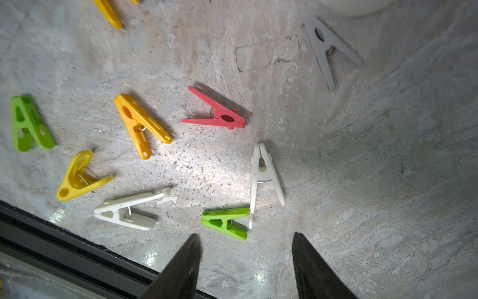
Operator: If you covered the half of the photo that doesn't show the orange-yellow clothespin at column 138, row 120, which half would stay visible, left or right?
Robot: left
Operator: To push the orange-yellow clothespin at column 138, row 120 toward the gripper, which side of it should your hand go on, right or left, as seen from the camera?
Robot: left
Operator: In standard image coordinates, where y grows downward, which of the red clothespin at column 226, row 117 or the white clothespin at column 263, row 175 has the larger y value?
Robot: the white clothespin
